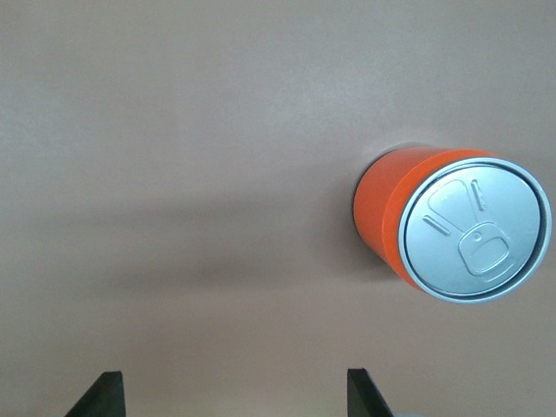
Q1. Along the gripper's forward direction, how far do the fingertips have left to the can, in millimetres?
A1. 247

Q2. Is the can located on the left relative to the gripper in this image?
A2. no

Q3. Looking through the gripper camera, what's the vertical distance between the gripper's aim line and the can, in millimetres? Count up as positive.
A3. 49

